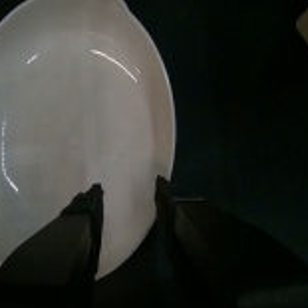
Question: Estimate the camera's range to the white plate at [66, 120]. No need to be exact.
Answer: Roughly 17 cm.

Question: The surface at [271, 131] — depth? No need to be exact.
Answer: Roughly 17 cm.

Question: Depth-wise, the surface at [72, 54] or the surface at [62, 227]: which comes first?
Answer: The surface at [62, 227].

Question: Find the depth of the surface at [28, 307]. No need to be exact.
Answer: Roughly 7 cm.

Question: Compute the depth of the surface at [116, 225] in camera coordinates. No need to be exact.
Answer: Roughly 16 cm.

